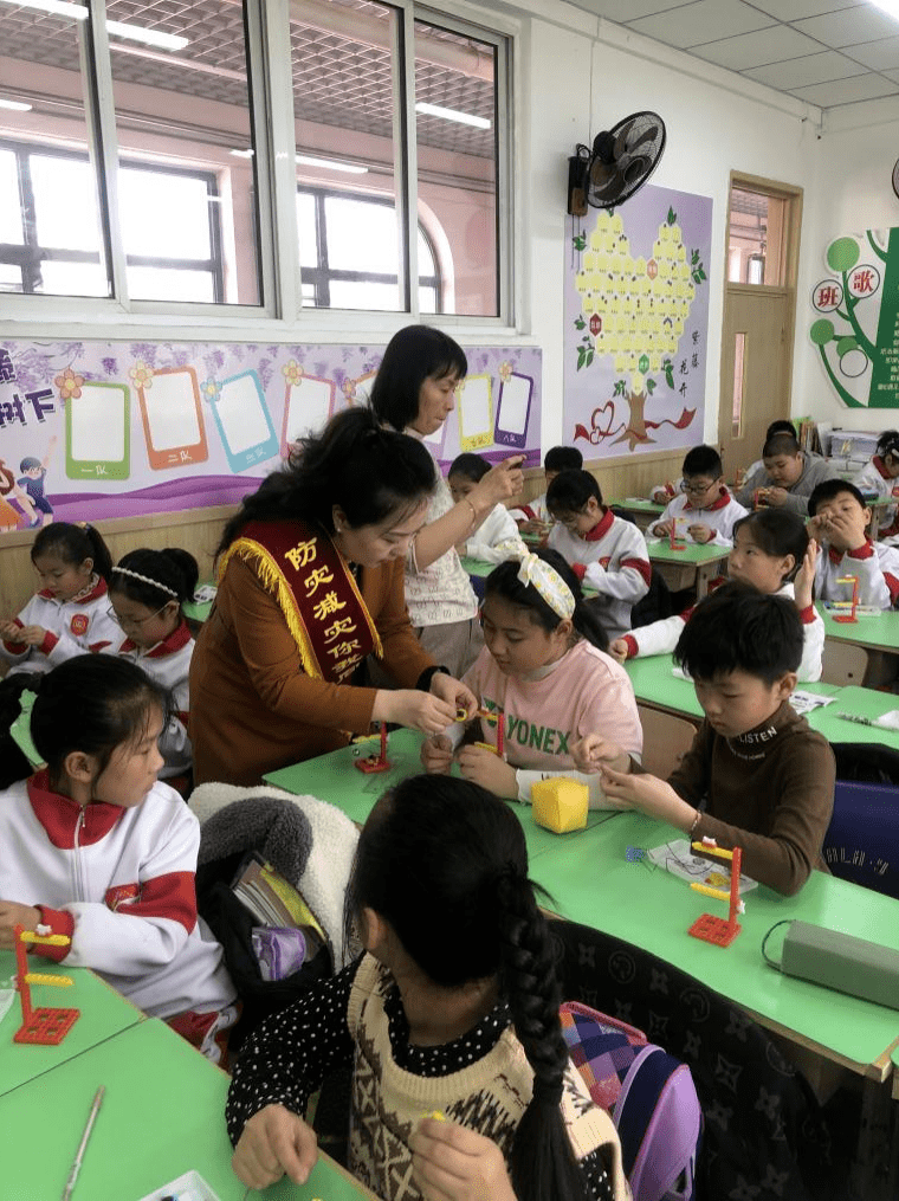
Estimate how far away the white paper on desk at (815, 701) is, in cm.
241.0
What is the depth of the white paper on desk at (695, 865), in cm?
154.6
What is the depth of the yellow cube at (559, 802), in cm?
169.6
